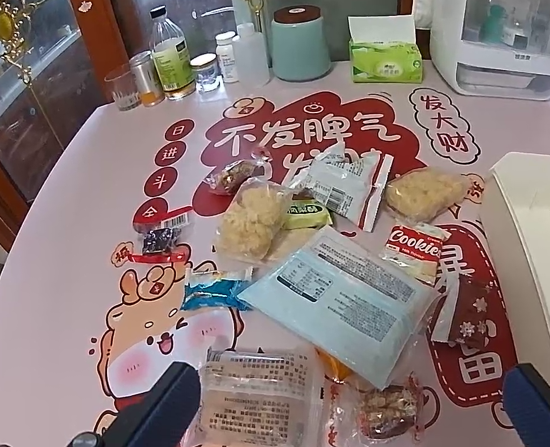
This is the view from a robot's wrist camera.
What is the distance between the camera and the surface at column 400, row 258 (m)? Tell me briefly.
Close to 0.353 metres.

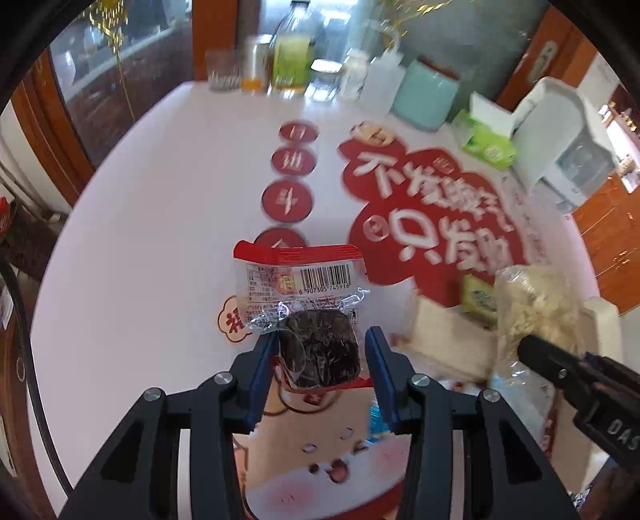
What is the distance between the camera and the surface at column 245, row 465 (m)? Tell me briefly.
Close to 0.142 metres.

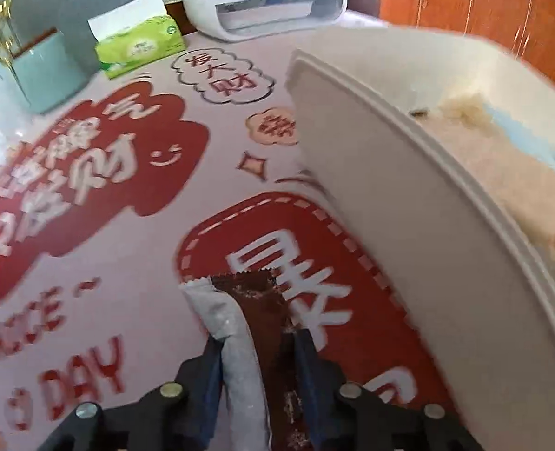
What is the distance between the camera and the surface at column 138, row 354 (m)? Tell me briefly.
Close to 0.122 metres.

